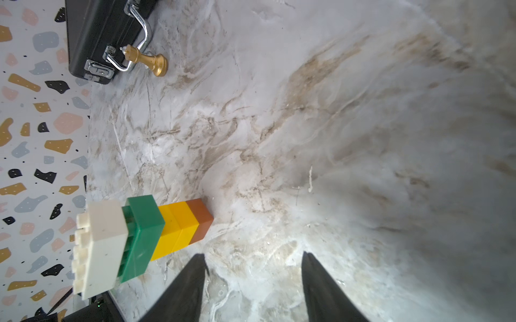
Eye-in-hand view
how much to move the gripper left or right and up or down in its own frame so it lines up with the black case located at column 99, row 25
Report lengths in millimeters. left 241, up 138
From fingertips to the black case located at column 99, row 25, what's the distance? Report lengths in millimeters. 387
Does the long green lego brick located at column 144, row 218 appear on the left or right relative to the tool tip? left
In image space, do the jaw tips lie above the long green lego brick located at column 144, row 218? no
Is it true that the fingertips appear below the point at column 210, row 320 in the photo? no
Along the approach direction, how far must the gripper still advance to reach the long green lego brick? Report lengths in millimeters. 42
